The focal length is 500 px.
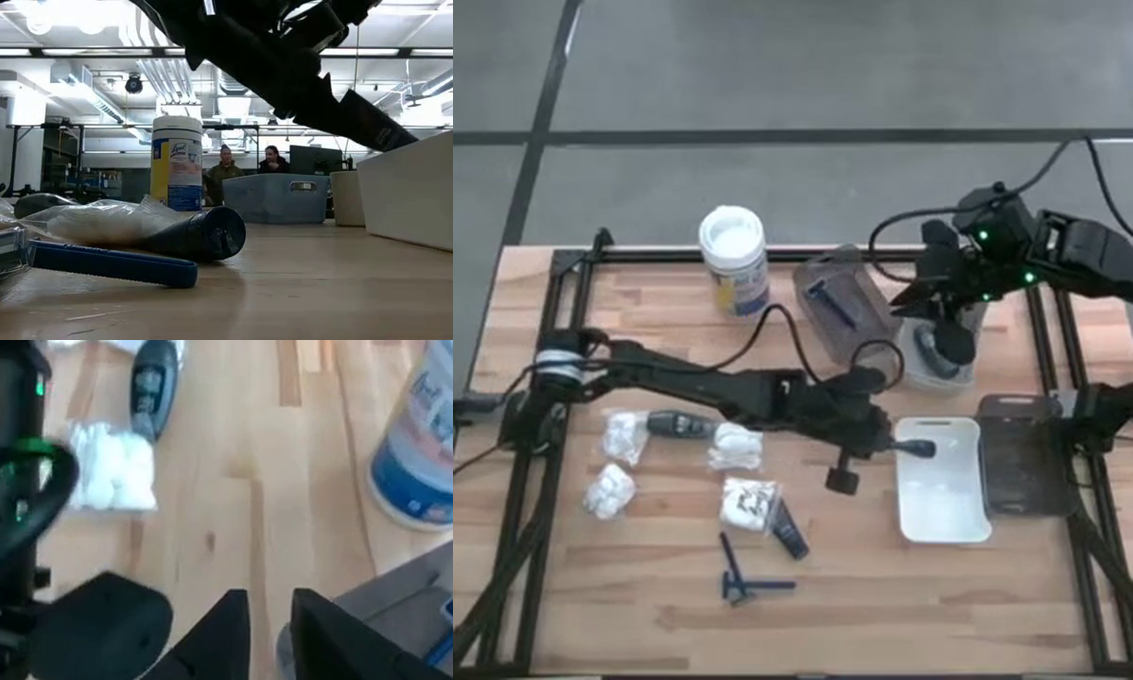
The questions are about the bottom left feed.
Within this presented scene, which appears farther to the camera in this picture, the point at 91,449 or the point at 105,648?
the point at 91,449

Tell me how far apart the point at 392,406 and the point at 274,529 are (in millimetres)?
206

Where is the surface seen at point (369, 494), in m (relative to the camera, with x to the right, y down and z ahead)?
(0.138, -0.014, 0.478)

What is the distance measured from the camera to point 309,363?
566 mm

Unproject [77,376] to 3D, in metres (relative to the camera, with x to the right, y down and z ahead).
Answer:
(-0.159, -0.143, 0.539)

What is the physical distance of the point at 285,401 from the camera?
0.53 metres

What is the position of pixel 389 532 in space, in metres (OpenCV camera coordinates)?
(0.150, 0.021, 0.457)

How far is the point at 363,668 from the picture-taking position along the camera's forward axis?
69 millimetres

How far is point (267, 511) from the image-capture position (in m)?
0.46

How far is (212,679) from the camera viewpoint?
0.216 feet

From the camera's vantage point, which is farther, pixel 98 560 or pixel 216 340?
pixel 216 340

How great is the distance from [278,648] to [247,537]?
4.09 inches

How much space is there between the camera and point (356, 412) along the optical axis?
0.53m

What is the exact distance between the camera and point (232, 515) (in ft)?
1.50

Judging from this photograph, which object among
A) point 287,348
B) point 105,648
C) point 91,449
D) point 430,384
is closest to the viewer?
point 105,648

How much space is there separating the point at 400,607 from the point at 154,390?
303mm

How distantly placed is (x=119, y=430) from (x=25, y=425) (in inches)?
10.82

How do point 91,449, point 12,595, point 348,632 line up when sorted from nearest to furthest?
point 348,632 → point 12,595 → point 91,449

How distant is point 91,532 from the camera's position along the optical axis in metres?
0.44

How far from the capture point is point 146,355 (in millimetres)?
502

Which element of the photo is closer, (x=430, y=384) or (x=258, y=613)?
(x=430, y=384)

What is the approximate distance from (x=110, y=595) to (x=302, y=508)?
0.28 m

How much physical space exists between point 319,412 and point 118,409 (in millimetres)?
209
